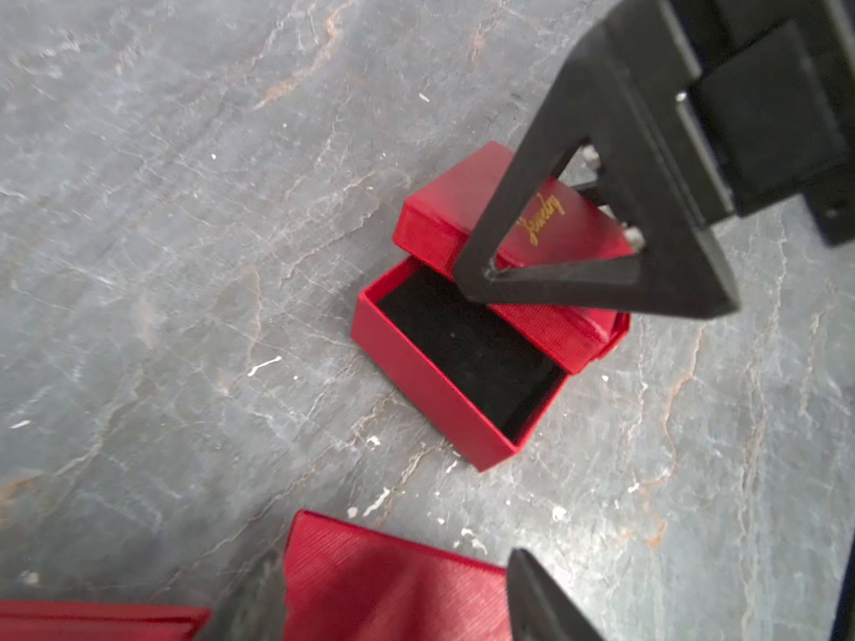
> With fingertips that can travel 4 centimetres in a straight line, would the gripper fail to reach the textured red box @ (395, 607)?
No.
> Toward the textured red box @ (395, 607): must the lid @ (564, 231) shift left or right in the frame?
Left.
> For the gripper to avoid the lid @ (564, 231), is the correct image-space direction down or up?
Down.
